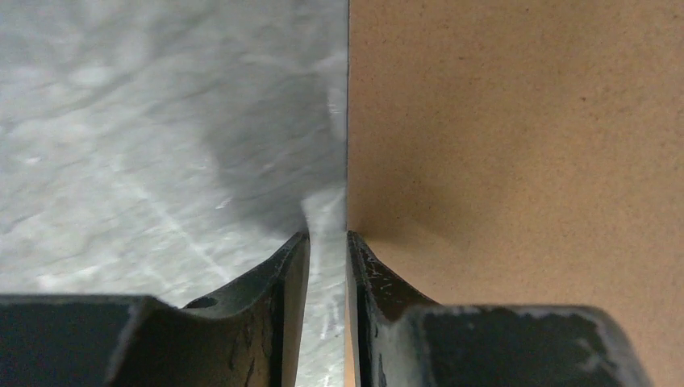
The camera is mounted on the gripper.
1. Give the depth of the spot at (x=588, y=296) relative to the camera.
15.0 cm
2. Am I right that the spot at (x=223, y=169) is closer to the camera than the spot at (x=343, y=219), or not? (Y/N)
Y
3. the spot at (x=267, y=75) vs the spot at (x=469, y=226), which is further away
the spot at (x=469, y=226)
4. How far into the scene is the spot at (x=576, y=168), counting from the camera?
11.7 cm
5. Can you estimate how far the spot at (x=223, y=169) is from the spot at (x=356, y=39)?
6.2 cm
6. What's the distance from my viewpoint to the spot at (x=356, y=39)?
10.5 cm
